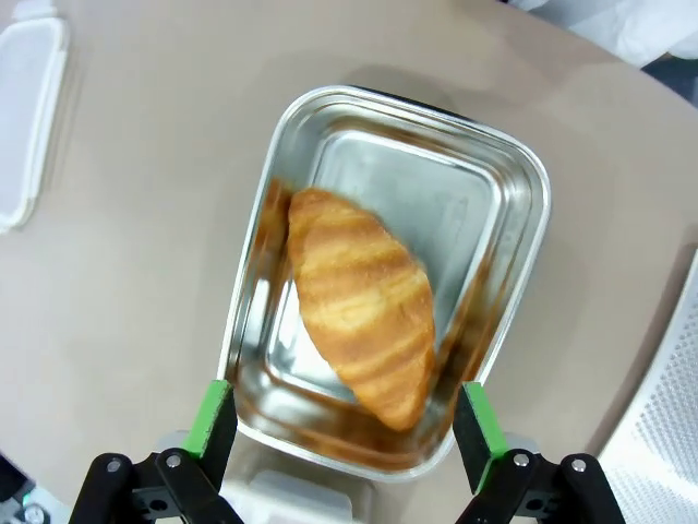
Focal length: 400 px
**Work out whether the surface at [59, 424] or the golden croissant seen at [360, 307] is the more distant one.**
the surface at [59, 424]

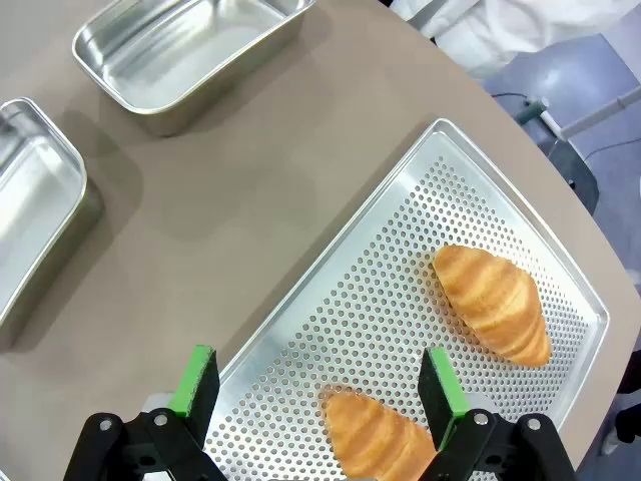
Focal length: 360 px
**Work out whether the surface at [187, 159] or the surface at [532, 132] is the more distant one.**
the surface at [532, 132]

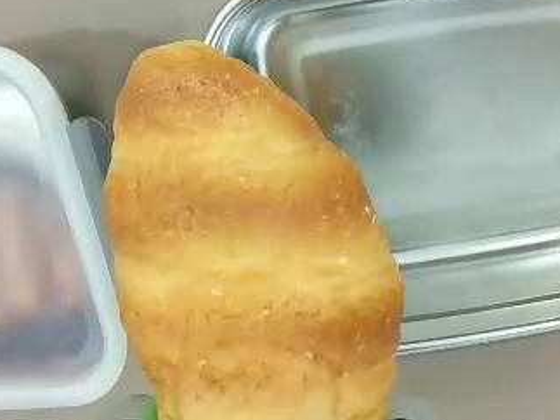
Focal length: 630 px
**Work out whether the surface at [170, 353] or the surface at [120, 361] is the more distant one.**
the surface at [120, 361]

